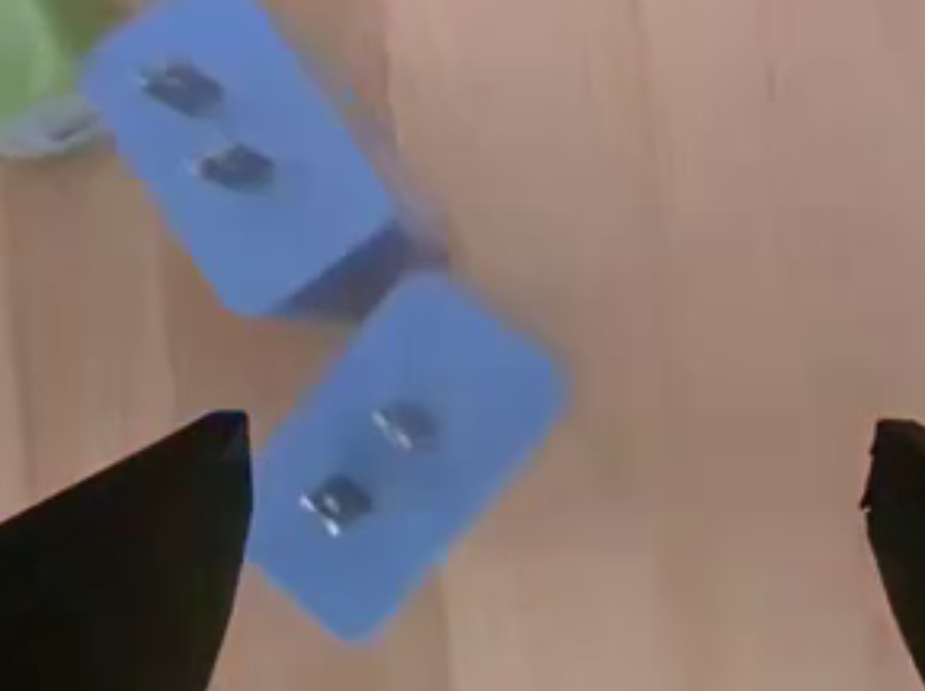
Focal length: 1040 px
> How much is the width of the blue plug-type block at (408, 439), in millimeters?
I'd say 28 mm.
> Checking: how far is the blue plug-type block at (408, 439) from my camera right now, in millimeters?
Estimated at 140 mm.
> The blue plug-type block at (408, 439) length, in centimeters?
Probably 4.8 cm.
